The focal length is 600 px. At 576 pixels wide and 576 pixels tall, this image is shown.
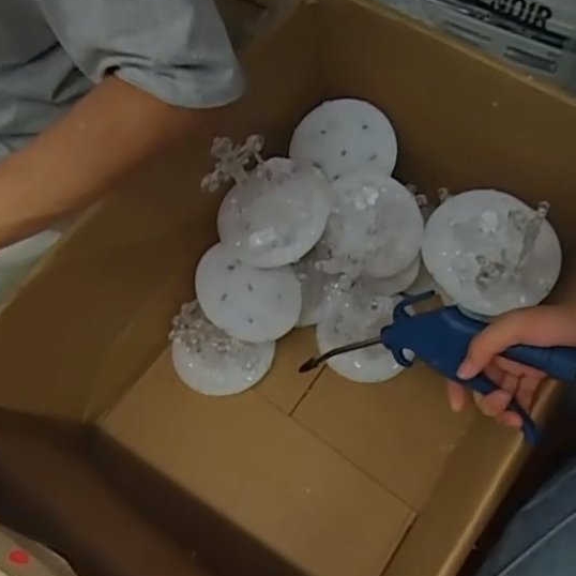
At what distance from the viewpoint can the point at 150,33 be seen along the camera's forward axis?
39.5 cm

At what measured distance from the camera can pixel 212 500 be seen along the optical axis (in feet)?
2.290

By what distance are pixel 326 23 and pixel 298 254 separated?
0.869 ft

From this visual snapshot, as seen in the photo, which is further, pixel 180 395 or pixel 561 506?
pixel 180 395

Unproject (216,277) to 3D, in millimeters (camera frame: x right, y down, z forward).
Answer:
(-82, -12, 700)

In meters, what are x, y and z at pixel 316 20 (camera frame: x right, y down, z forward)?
(0.033, -0.306, 0.678)

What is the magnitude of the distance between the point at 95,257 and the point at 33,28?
21.3 cm

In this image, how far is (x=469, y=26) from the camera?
1.249 meters

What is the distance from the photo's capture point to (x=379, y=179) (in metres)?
0.678

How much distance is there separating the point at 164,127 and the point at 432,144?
40.7 centimetres

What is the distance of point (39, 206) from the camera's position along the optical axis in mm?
419

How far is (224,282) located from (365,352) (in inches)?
7.67

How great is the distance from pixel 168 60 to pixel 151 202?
244 millimetres

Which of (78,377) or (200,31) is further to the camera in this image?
(78,377)

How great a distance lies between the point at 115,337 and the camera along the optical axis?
27.70 inches

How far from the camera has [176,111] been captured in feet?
1.421

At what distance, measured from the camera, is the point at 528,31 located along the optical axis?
46.54 inches

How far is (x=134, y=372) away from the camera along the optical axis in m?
0.752

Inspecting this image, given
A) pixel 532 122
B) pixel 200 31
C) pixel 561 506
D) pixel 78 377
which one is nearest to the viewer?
pixel 200 31

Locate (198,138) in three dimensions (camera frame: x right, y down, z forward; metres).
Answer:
(-0.090, -0.151, 0.607)

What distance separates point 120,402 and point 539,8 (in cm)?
105.3

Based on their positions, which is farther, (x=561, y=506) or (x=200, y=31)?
(x=561, y=506)

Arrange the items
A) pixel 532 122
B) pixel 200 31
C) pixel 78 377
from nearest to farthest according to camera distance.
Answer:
pixel 200 31 → pixel 532 122 → pixel 78 377
